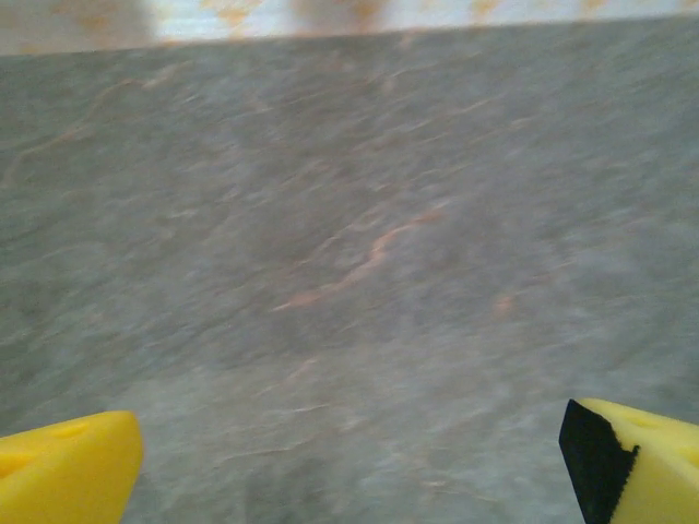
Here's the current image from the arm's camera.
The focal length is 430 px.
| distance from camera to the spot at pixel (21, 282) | 0.330 meters |
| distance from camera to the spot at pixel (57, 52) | 0.439 meters |
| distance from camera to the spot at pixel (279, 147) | 0.407 meters |
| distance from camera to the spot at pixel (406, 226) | 0.380 meters |
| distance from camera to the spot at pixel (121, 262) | 0.344 meters |
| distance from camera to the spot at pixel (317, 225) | 0.373 meters |
